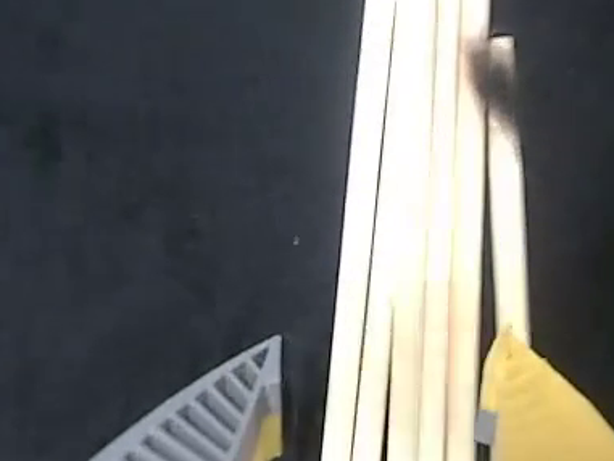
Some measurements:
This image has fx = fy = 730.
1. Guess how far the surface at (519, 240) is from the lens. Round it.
Approximately 5 inches.
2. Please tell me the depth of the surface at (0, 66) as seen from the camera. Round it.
Approximately 5 inches.
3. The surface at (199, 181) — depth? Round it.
Approximately 5 inches.
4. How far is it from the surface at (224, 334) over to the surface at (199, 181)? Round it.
Approximately 1 inch.
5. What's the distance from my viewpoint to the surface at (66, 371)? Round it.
Approximately 5 inches.
